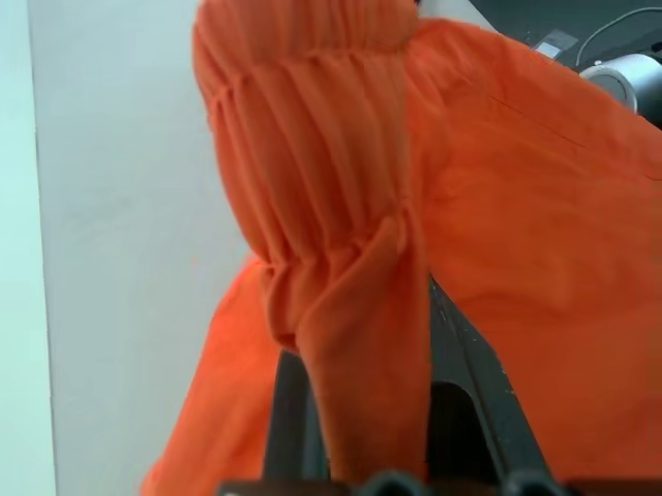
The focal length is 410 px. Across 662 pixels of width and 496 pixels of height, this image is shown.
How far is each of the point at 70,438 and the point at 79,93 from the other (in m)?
0.316

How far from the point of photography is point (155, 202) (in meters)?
0.312

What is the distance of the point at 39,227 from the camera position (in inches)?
13.43

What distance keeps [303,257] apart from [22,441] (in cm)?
31.7

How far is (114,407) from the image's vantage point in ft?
0.845

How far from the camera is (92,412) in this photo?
0.262 m

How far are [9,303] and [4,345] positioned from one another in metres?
0.035

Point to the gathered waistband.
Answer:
(341, 269)

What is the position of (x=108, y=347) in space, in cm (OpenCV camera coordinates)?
(-15.5, 7.0, 27.7)

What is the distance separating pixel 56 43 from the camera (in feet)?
1.432

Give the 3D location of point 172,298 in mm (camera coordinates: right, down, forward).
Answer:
(-109, 35, 275)

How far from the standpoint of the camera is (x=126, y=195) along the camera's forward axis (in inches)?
12.73

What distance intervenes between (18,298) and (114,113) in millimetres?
178

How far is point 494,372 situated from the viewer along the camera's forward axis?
0.218ft

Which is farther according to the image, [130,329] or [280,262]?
[130,329]

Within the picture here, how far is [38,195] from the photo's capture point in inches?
14.01

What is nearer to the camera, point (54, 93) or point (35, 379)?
point (35, 379)

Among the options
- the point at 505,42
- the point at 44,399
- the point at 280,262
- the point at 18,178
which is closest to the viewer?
the point at 280,262
